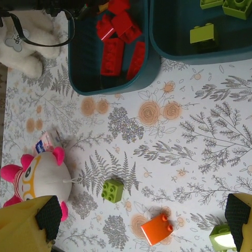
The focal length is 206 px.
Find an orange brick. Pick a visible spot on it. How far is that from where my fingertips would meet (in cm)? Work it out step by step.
Where the fingertips would meet: at (143, 203), depth: about 9.3 cm
Orange brick: at (156, 229), depth: about 30.6 cm
Forward = object depth - fingertip depth = 30.6 - 9.3 = 21.3 cm
Right of the fingertips: about 2.2 cm
Down from the fingertips: about 11.9 cm
Straight-line distance = sqrt(forward^2 + right^2 + down^2) = sqrt(21.3^2 + 2.2^2 + 11.9^2) = 24.5 cm
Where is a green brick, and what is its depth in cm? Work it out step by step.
Location: (112, 189)
Opposite edges: (110, 201), (114, 179)
Span in the image = sqrt((114 - 110)^2 + (201 - 179)^2) = 22 px
Physical span: about 4.0 cm
Depth = focal length * physical span / span in the image = 206 * 4.0 / 22 = 37.5 cm
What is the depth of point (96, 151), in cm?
41.0
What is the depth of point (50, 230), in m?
0.084
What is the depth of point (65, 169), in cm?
41.3
